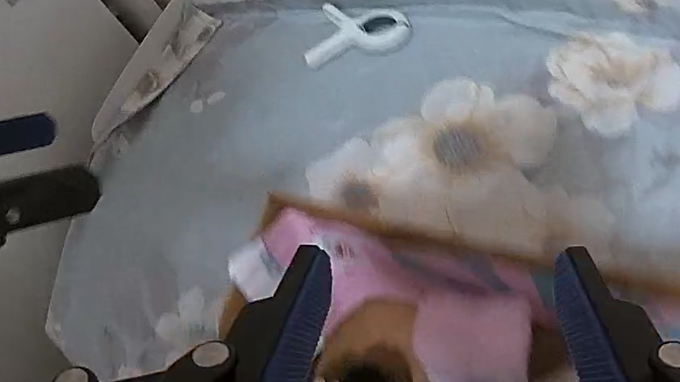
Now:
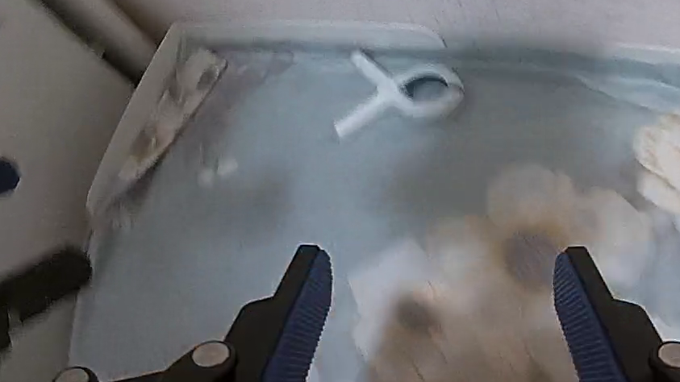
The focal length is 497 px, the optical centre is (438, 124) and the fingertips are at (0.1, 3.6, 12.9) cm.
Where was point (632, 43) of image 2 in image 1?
out of view
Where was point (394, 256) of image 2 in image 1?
[344, 151]
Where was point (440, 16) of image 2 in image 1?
out of view
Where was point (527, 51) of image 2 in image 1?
out of view
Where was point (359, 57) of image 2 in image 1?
[328, 7]
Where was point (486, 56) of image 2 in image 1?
out of view
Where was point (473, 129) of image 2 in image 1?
[415, 54]
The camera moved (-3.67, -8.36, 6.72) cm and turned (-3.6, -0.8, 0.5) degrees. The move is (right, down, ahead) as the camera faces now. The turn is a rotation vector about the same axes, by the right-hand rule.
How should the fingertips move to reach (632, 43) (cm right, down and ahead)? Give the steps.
Same point in image 1: out of view, so can't triangulate
Estimated depth: about 28.2 cm
Right of the camera: about 11.7 cm
Down from the camera: about -4.9 cm
Offset = (right, down, depth) - fingertips = (11.7, -4.9, 28.2) - (0.1, 3.6, 12.9) = (11.6, -8.5, 15.3) cm
Is that point where the fingertips would close? no
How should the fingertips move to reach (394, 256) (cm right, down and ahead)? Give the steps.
Same point in image 1: (344, 151)
Lens distortion: small
Without the rotation = (344, 151) rotated by (3.6, 0.8, -0.5) degrees = (351, 121)
Shift in y = 121 - 256 = -135 px
Pixels from centre = 121 - 124 = -3 px
Depth = (focal length * move down - pixels from centre * move ahead) / shift = (497 * (-8.36) - (-3) * 6.72) / (-135) = (-4154.92 - (-20.16)) / (-135) = -4134.76 / (-135) = 30.6 cm
Right of the camera: about -2.8 cm
Down from the camera: about 8.4 cm
Offset = (right, down, depth) - fingertips = (-2.8, 8.4, 30.6) - (0.1, 3.6, 12.9) = (-2.9, 4.8, 17.7) cm
Is that point where the fingertips would close? no
